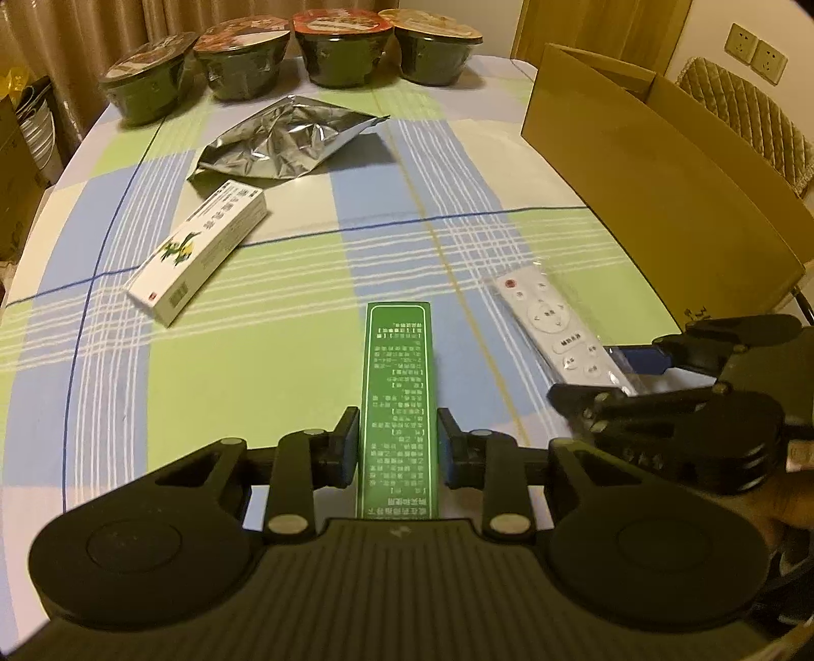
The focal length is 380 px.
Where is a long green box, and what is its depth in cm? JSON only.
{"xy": [400, 382], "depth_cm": 15.0}
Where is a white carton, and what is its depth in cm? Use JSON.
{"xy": [199, 259], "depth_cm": 22.7}
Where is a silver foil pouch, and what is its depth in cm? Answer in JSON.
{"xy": [285, 137], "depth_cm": 28.6}
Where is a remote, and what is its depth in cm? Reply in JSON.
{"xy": [550, 325], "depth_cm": 24.2}
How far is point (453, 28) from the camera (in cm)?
40.9
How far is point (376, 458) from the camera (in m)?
0.132
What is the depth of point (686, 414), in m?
0.120
